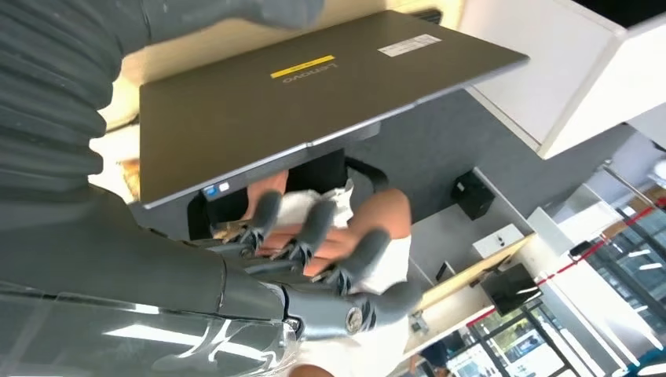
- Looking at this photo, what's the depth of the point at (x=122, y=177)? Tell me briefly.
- In camera coordinates, the point at (x=122, y=177) has a depth of 50.8 cm.
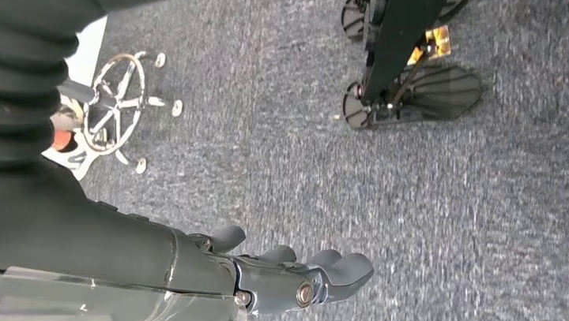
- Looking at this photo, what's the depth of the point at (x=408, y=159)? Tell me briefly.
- In camera coordinates, the point at (x=408, y=159) has a depth of 59.8 cm.
